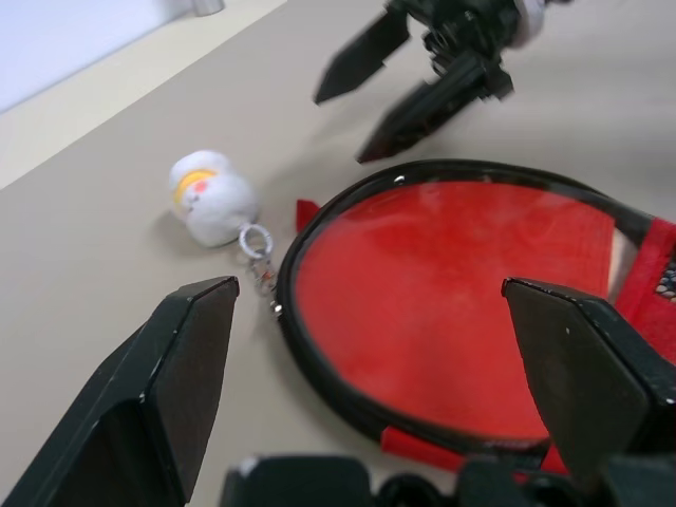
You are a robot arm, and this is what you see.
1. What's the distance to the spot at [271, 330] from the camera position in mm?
about 214 mm
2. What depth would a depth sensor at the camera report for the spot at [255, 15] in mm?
about 575 mm
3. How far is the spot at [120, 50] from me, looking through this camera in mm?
about 585 mm
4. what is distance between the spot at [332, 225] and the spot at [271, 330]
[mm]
about 70 mm
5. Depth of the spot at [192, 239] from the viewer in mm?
about 273 mm
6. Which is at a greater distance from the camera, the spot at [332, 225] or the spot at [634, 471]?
the spot at [332, 225]
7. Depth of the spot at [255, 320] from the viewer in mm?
about 220 mm
